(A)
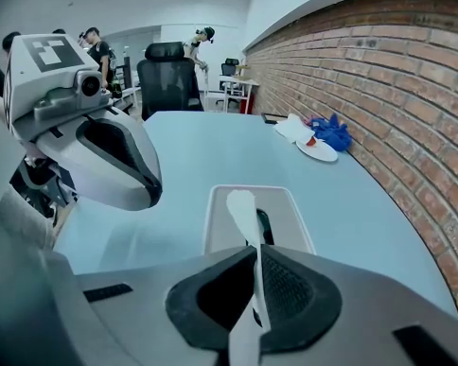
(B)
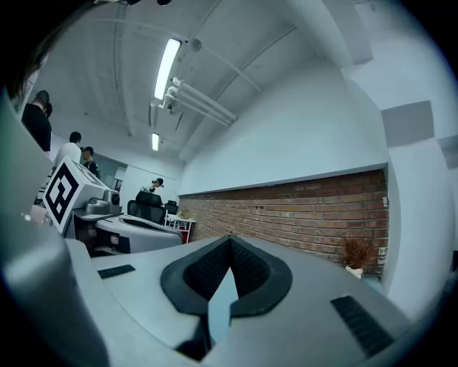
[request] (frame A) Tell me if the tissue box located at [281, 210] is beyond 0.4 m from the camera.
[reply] nope
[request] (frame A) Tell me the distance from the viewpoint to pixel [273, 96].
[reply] 1.255 m or so.
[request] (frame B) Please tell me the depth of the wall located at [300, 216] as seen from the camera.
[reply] The wall located at [300, 216] sits about 0.778 m away.
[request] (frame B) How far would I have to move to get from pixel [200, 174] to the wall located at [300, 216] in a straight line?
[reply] Looks like 2.370 m.
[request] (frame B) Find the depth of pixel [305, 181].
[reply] I'd estimate 0.825 m.
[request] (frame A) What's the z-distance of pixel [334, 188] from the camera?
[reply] Around 0.292 m.
